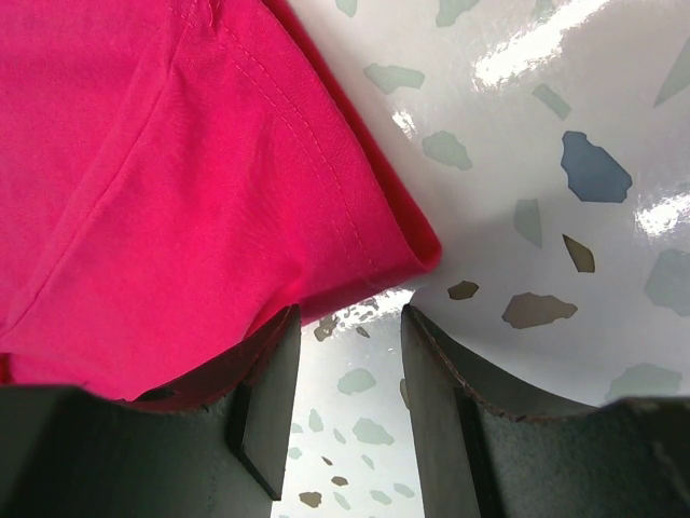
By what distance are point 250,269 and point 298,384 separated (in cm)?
6.2

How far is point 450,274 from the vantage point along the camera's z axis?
0.451 ft

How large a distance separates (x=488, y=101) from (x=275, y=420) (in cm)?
9.8

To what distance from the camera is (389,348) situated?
0.16 meters

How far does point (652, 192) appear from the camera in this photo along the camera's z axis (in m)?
0.10

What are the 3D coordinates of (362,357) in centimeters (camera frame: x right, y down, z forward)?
(0.4, 3.7, 17.0)

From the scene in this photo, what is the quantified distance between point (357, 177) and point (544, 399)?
0.09 meters

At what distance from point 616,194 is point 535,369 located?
0.196 ft

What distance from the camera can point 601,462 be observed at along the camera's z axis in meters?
0.04

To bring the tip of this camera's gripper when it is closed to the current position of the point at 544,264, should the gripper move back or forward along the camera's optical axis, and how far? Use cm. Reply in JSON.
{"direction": "back", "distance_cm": 2.8}

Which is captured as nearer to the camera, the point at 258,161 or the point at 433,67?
the point at 433,67

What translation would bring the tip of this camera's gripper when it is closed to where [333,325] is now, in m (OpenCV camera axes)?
(-0.007, 0.006, 0.022)

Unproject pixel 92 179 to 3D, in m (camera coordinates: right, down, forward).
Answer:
(-0.121, -0.040, 0.194)

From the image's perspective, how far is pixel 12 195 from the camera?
0.25 meters

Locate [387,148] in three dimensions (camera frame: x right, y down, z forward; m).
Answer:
(0.010, -0.036, 0.131)

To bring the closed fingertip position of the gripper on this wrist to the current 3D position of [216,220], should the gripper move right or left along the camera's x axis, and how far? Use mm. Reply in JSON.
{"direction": "left", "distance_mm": 54}

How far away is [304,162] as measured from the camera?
0.14 m

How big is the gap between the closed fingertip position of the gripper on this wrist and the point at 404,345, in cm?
2.2

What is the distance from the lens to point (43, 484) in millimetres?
32

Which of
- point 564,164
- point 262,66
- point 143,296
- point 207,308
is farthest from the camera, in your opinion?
point 143,296

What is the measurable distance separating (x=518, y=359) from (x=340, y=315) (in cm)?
6.7

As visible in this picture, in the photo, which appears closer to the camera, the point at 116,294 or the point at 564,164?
the point at 564,164

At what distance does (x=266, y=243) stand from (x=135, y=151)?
6.9 centimetres

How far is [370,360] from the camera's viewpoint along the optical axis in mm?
169

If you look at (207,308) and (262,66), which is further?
(207,308)

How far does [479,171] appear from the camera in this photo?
121 mm

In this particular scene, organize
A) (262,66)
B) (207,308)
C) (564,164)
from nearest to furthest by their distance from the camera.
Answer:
1. (564,164)
2. (262,66)
3. (207,308)
